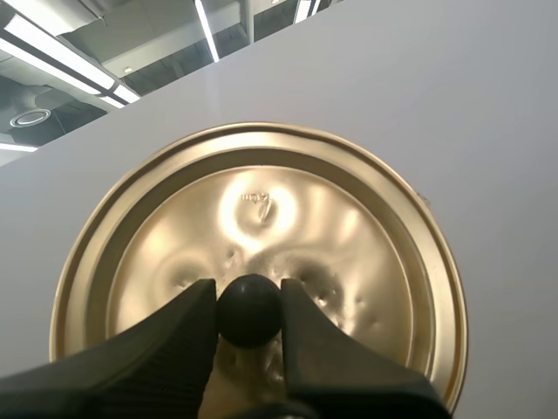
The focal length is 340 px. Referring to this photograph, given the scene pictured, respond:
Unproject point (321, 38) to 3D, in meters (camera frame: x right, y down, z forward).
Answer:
(0.019, -0.091, 0.181)

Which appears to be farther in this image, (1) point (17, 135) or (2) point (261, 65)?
(1) point (17, 135)

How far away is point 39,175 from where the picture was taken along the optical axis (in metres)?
0.17

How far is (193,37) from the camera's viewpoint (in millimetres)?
435

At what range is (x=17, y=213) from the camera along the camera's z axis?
0.533 feet

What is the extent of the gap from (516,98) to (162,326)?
201 mm

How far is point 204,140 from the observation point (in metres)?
0.15

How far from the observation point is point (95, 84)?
0.44 metres

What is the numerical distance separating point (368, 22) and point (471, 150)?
0.291ft

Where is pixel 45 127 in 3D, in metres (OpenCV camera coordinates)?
(-0.339, -0.114, 0.475)

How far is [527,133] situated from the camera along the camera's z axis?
0.17 m

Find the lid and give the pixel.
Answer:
(261,209)

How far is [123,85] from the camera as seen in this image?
45.5 cm

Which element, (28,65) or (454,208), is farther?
(28,65)

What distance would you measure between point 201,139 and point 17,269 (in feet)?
0.35

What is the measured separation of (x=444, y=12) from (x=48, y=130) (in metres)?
0.52

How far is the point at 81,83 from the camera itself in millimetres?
435

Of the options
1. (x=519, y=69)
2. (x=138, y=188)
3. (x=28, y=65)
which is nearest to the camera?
(x=138, y=188)
